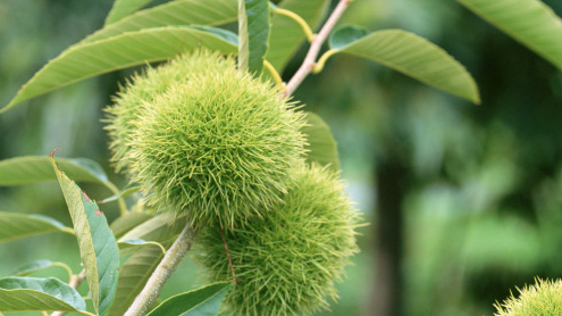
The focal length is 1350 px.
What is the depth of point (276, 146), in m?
0.47
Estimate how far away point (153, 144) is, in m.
0.47
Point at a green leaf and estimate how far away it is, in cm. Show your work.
Position in the image: (116, 57)
Endpoints: (0, 110), (223, 38)
Apparent span = √((223 − 0)² + (110 − 38)²) = 234 px
True span ≈ 8.8 cm
Depth = focal length × true span ÷ apparent span = 1350 × 8.8 ÷ 234 = 50.8 cm
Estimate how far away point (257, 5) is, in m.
0.47
